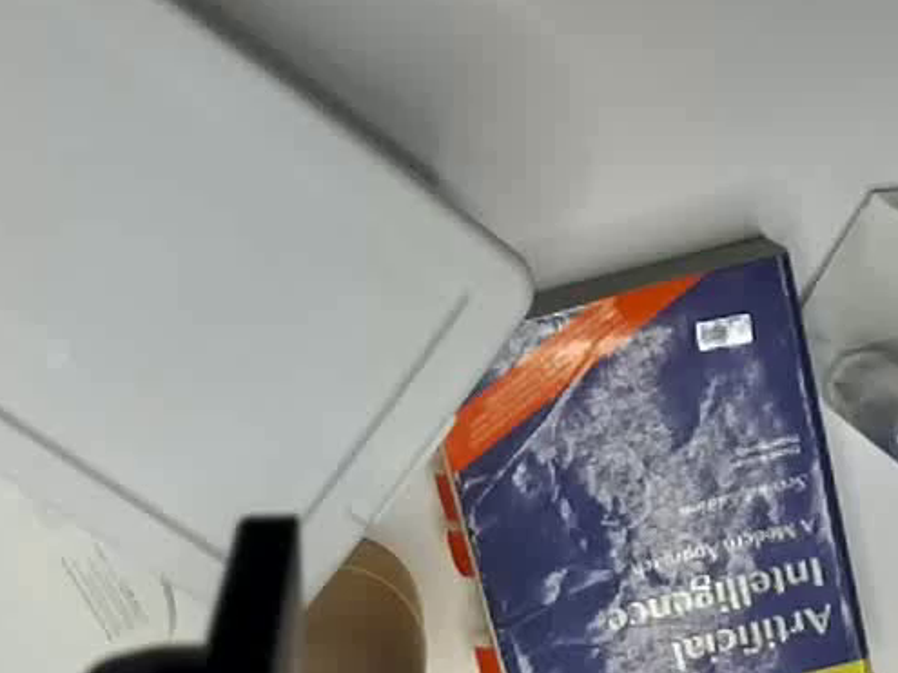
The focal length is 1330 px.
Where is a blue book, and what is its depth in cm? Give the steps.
Position in the image: (634, 450)
Edges: (471, 556), (827, 467)
Apparent span = √((827 - 471)² + (556 - 467)²) = 367 px
Physical span ≈ 17.8 cm
Depth = focal length × physical span / apparent span = 1330 × 17.8 / 367 = 64.5 cm
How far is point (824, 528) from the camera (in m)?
0.66
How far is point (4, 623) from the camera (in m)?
0.71
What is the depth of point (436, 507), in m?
0.69
